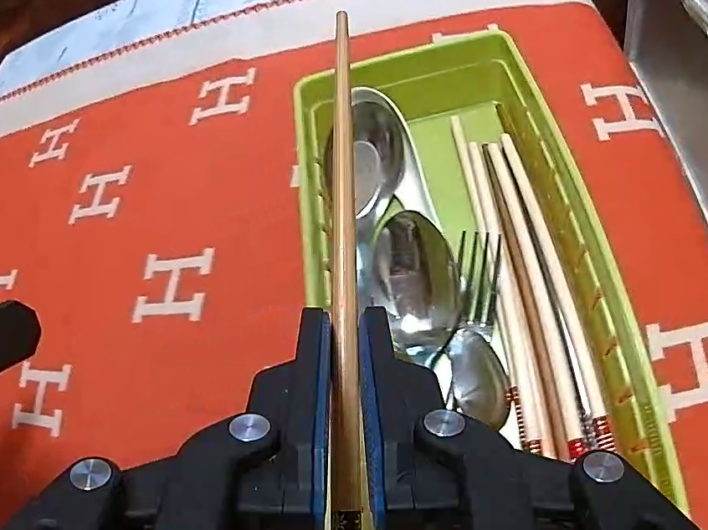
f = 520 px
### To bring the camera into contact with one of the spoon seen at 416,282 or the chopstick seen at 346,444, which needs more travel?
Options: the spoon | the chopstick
the spoon

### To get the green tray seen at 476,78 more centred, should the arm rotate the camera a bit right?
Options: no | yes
yes

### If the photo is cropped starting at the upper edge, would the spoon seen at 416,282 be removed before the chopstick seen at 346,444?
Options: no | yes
yes

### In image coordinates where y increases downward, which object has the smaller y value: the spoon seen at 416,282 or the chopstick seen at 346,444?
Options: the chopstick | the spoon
the spoon

